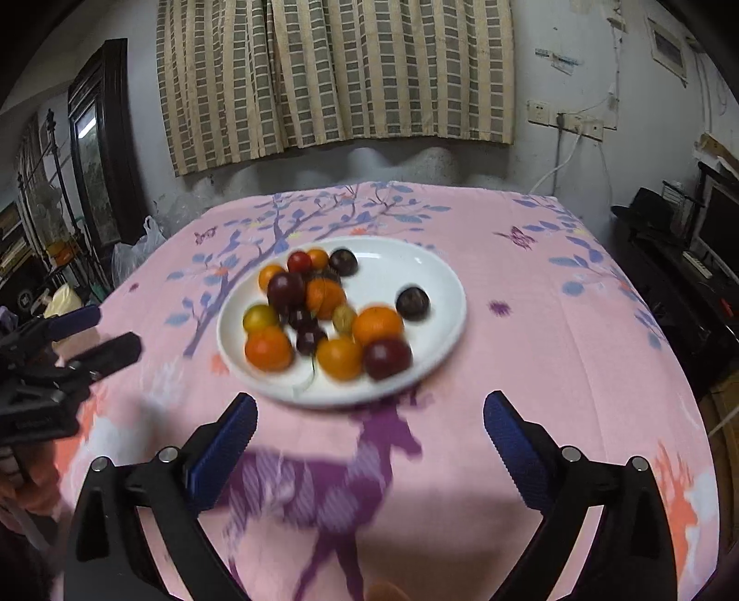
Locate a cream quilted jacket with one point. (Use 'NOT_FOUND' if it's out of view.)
NOT_FOUND
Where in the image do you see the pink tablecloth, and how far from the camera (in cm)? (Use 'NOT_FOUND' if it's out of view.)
(530, 359), 23.1 cm
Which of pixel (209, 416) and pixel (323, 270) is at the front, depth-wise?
pixel (209, 416)
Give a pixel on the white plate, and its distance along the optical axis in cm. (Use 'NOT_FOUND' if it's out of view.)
(434, 287), 30.7 cm
